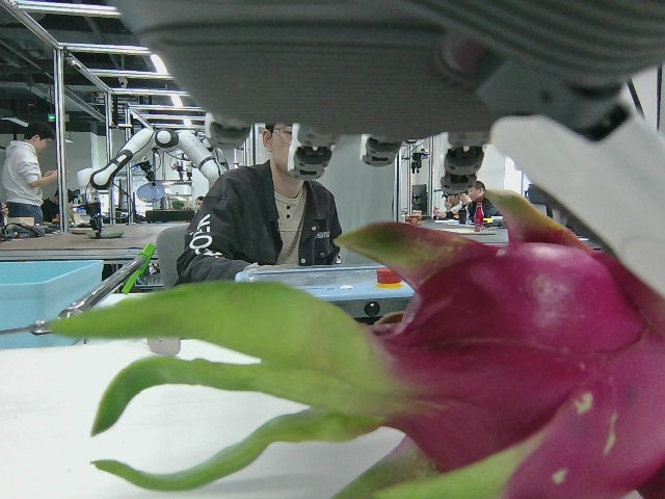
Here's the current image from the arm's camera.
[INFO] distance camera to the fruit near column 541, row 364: 12.2 centimeters
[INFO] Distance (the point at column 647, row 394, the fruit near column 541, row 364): 2.8 centimeters
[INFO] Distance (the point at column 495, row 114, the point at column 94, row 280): 73.7 centimeters
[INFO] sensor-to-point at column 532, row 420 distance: 12.1 centimeters
